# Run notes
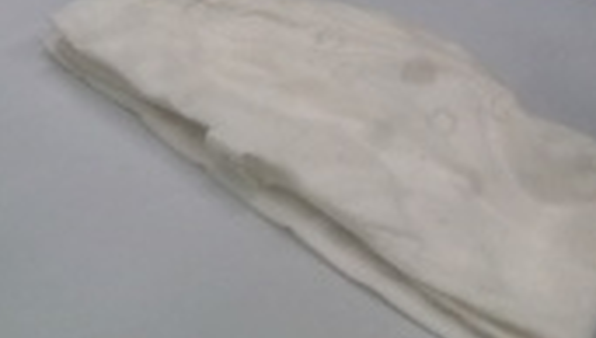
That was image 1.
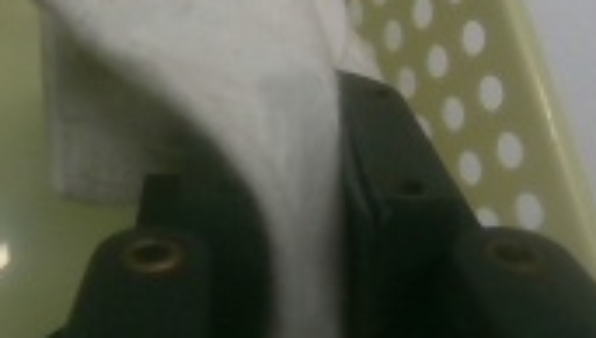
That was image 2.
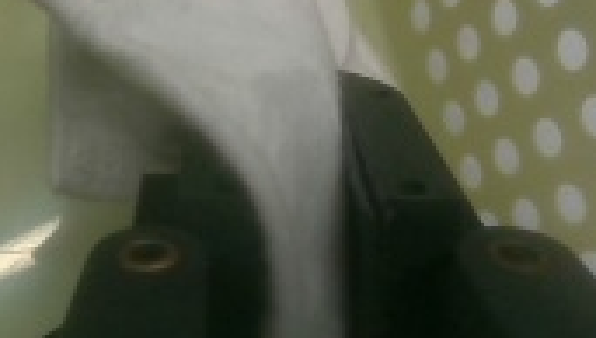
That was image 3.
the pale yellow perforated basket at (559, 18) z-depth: 168 mm.
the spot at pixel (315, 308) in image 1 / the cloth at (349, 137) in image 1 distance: 80 mm.
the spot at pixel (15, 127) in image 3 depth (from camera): 192 mm.
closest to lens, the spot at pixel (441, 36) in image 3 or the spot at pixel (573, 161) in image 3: The spot at pixel (573, 161) in image 3.
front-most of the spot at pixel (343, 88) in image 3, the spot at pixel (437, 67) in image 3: The spot at pixel (343, 88) in image 3.
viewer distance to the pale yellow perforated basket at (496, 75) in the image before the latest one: 193 mm.
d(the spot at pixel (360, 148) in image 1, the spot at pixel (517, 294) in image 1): 81 mm.
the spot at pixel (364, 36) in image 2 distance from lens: 242 mm.
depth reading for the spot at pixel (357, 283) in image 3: 85 mm.
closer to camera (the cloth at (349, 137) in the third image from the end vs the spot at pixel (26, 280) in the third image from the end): The spot at pixel (26, 280) in the third image from the end.
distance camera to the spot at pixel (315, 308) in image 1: 270 mm.
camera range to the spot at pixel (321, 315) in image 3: 89 mm.
